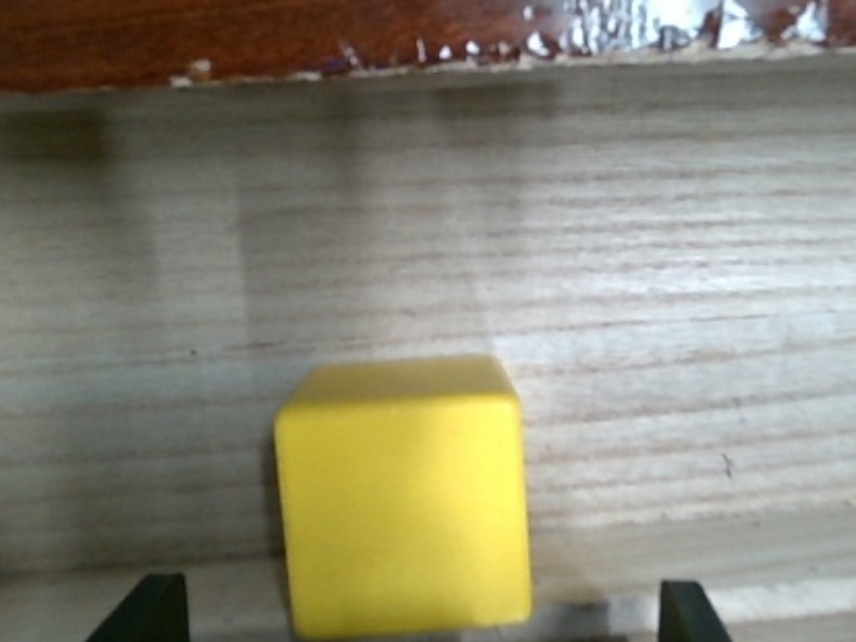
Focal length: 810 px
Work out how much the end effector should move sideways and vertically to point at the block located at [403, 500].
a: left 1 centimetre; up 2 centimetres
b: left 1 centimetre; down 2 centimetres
a: left 1 centimetre; up 2 centimetres

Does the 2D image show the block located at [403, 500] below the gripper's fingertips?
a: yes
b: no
b: no

